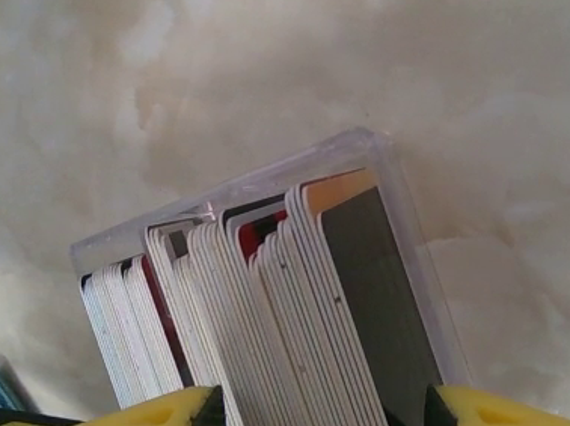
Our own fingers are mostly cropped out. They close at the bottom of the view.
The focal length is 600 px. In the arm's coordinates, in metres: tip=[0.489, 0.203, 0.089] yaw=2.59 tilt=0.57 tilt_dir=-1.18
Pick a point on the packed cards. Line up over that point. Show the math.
Packed cards: at (293, 322)
Going straight down, the gripper lands at: (339, 401)
Error right in the image ~ -0.010 m
Error up in the image ~ 0.012 m
Image right, in the arm's axes = (cos(yaw), sin(yaw)) = (cos(2.59), sin(2.59)) = (-0.852, 0.524)
Image up, in the arm's axes = (-sin(yaw), cos(yaw)) = (-0.524, -0.852)
Move = error right * image right + error up * image up = -0.010 * (-0.852, 0.524) + 0.012 * (-0.524, -0.852) = (0.002, -0.015) m
Goal = tip + move = (0.489, 0.203) + (0.002, -0.015) = (0.491, 0.188) m
Distance to move = sqrt(0.002**2 + (-0.015)**2) = 0.015 m
Lined up before the move (within 0.02 m)? 0.015 < 0.02, so yes
